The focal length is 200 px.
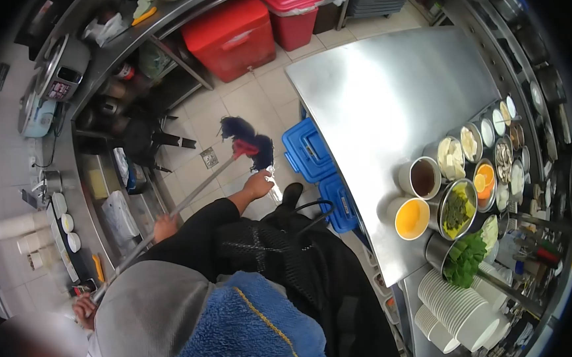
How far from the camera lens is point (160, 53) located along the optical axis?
79.5 centimetres

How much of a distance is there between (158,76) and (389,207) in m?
1.320

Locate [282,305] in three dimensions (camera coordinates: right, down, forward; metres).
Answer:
(-0.001, 0.078, 0.108)

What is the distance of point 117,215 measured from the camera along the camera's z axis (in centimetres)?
83.3

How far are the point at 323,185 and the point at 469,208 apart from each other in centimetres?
67.3

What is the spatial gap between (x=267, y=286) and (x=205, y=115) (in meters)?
1.564

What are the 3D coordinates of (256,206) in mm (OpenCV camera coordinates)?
(-158, 151, 1085)

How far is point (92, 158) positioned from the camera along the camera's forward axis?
879 mm

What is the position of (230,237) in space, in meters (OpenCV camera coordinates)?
(-0.072, 0.077, 0.250)

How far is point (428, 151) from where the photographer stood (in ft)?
1.634

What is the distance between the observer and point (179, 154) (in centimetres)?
146.2

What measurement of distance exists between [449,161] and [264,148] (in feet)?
3.776

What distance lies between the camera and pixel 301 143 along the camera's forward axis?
913 mm

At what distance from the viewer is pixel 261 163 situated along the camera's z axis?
56.35 inches

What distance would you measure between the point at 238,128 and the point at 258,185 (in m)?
0.940

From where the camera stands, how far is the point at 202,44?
0.837 metres

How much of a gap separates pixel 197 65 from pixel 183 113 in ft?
1.351

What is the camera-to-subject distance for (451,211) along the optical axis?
0.404 meters
